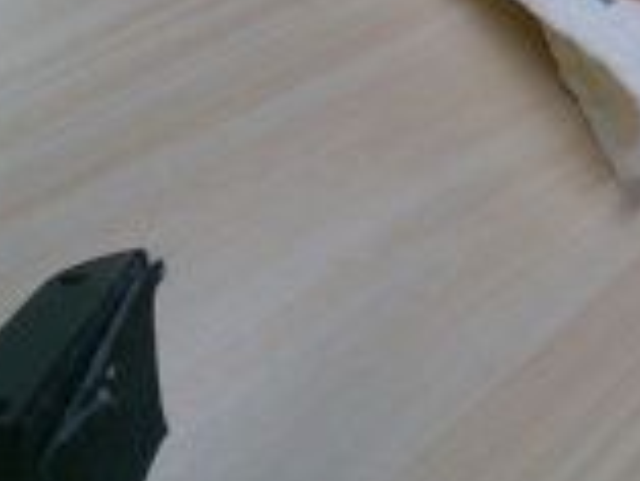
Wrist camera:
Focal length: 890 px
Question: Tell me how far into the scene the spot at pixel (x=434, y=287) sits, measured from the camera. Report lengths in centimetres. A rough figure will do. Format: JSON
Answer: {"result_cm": 18}

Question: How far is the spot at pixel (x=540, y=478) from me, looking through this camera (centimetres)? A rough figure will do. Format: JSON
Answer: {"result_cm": 16}

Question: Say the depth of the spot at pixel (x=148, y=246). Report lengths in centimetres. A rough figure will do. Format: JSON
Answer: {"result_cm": 17}

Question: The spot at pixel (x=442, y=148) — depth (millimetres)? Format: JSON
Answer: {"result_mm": 208}

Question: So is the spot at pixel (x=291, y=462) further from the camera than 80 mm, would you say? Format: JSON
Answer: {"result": true}

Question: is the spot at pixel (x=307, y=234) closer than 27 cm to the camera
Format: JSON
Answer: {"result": true}

